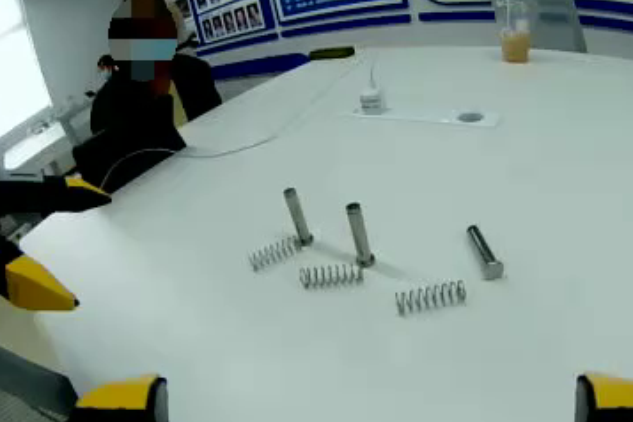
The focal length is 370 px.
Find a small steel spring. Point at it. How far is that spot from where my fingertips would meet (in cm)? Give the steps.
Where the fingertips would meet: at (384, 376), depth ~ 12.5 cm
Small steel spring: at (440, 295), depth ~ 27.6 cm
Ahead = object depth - fingertip depth = 27.6 - 12.5 = 15.1 cm
Right of the fingertips ~ 4.7 cm
Down from the fingertips ~ 0.6 cm
Straight-line distance = sqrt(ahead**2 + right**2 + down**2) = sqrt(15.1**2 + 4.7**2 + 0.6**2) = 15.8 cm
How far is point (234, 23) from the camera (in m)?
3.044
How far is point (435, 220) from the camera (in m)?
0.355
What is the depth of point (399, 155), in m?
0.486
